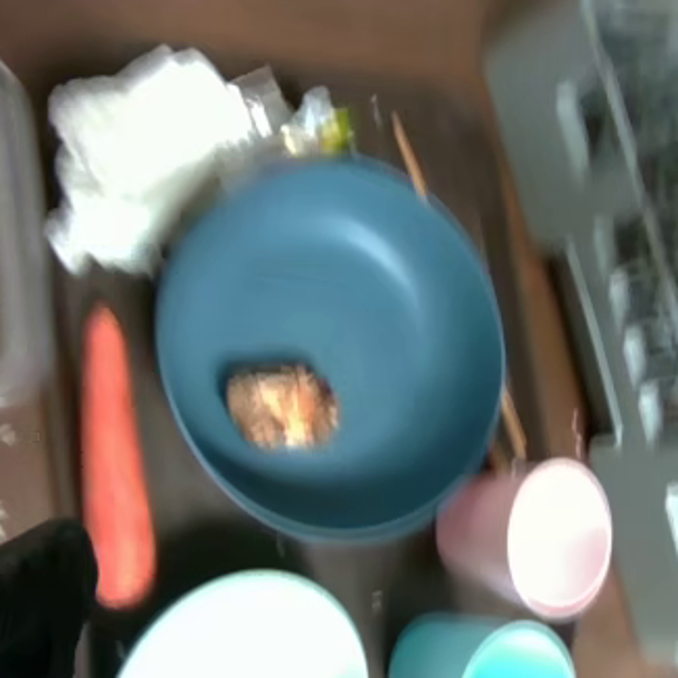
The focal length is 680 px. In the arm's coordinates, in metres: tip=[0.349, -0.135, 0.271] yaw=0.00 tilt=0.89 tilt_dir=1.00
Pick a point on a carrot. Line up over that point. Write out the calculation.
Carrot: pixel (119, 527)
Going straight down, the gripper lands at: (90, 509)
Error right in the image ≈ 0.009 m
Error up in the image ≈ -0.007 m
Image right, in the arm's axes = (cos(yaw), sin(yaw)) = (cos(0.00), sin(0.00)) = (1.000, 0.000)
Image up, in the arm's axes = (-sin(yaw), cos(yaw)) = (0.000, 1.000)
Move = error right × image right + error up × image up = 0.009 × (1.000, 0.000) + (-0.007) × (0.000, 1.000) = (0.009, -0.007) m
Goal = tip + move = (0.349, -0.135) + (0.009, -0.007) = (0.358, -0.142) m
Distance to move = √(0.009² + (-0.007)²) = 0.011 m
Lined up already (within 0.02 m)? 0.011 < 0.02, so yes
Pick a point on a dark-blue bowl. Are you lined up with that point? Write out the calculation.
Dark-blue bowl: pixel (327, 277)
Going straight down, the gripper lands at: (90, 509)
Error right in the image ≈ 0.113 m
Error up in the image ≈ 0.134 m
Image right, in the arm's axes = (cos(yaw), sin(yaw)) = (cos(0.00), sin(0.00)) = (1.000, 0.000)
Image up, in the arm's axes = (-sin(yaw), cos(yaw)) = (0.000, 1.000)
Move = error right × image right + error up × image up = 0.113 × (1.000, 0.000) + 0.134 × (0.000, 1.000) = (0.113, 0.134) m
Goal = tip + move = (0.349, -0.135) + (0.113, 0.134) = (0.462, -0.001) m
Distance to move = √(0.113² + 0.134²) = 0.175 m
Lined up (within 0.02 m)? 0.175 ≥ 0.02, so no
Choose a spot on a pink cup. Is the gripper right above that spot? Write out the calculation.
Pink cup: pixel (527, 523)
Going straight down, the gripper lands at: (90, 509)
Error right in the image ≈ 0.200 m
Error up in the image ≈ -0.005 m
Image right, in the arm's axes = (cos(yaw), sin(yaw)) = (cos(0.00), sin(0.00)) = (1.000, 0.000)
Image up, in the arm's axes = (-sin(yaw), cos(yaw)) = (0.000, 1.000)
Move = error right × image right + error up × image up = 0.200 × (1.000, 0.000) + (-0.005) × (0.000, 1.000) = (0.200, -0.005) m
Goal = tip + move = (0.349, -0.135) + (0.200, -0.005) = (0.549, -0.140) m
Distance to move = √(0.200² + (-0.005)²) = 0.200 m
Lined up (within 0.02 m)? 0.200 ≥ 0.02, so no
